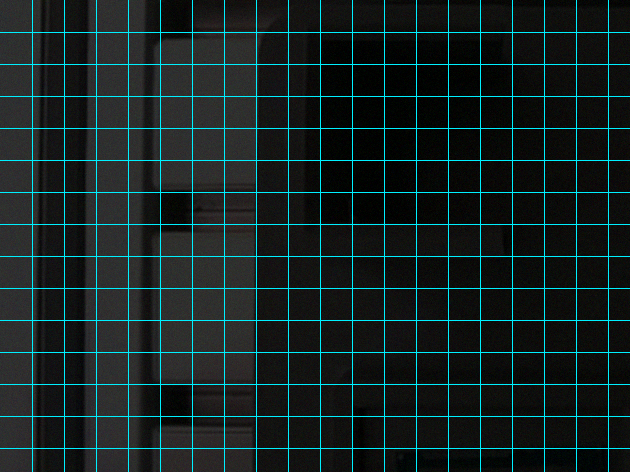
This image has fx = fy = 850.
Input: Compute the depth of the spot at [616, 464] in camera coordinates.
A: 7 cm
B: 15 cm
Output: B
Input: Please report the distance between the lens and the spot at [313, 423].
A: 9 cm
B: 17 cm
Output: B
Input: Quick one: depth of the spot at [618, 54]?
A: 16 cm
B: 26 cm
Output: A
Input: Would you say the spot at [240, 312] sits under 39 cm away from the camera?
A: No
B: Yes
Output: B
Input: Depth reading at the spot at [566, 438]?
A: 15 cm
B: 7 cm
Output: A
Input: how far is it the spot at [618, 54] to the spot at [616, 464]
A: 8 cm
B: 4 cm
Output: A
